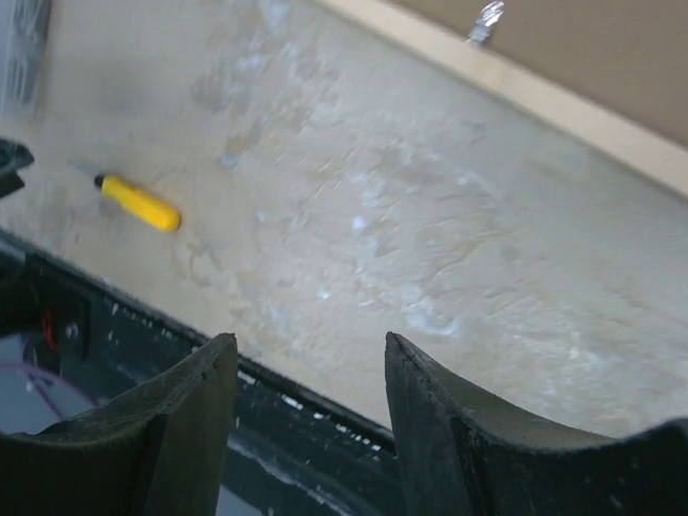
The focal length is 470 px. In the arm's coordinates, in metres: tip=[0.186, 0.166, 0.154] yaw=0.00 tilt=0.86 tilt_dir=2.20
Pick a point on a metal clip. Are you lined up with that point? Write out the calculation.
Metal clip: at (475, 38)
Going straight down, the gripper lands at: (450, 280)
Offset right in the image ~ 0.012 m
Offset up in the image ~ 0.122 m
Image right, in the arm's axes = (cos(yaw), sin(yaw)) = (cos(0.00), sin(0.00)) = (1.000, 0.000)
Image up, in the arm's axes = (-sin(yaw), cos(yaw)) = (0.000, 1.000)
Move = offset right * image right + offset up * image up = 0.012 * (1.000, 0.000) + 0.122 * (0.000, 1.000) = (0.012, 0.122) m
Goal = tip + move = (0.186, 0.166) + (0.012, 0.122) = (0.198, 0.288) m
Distance to move = sqrt(0.012**2 + 0.122**2) = 0.123 m
Lined up (within 0.02 m)? 0.123 >= 0.02, so no
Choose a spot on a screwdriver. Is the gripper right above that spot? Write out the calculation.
Screwdriver: at (140, 203)
Going straight down, the gripper lands at: (450, 280)
Offset right in the image ~ -0.246 m
Offset up in the image ~ 0.039 m
Image right, in the arm's axes = (cos(yaw), sin(yaw)) = (cos(0.00), sin(0.00)) = (1.000, 0.000)
Image up, in the arm's axes = (-sin(yaw), cos(yaw)) = (0.000, 1.000)
Move = offset right * image right + offset up * image up = -0.246 * (1.000, 0.000) + 0.039 * (0.000, 1.000) = (-0.246, 0.039) m
Goal = tip + move = (0.186, 0.166) + (-0.246, 0.039) = (-0.060, 0.205) m
Distance to move = sqrt((-0.246)**2 + 0.039**2) = 0.249 m
Lined up (within 0.02 m)? 0.249 >= 0.02, so no
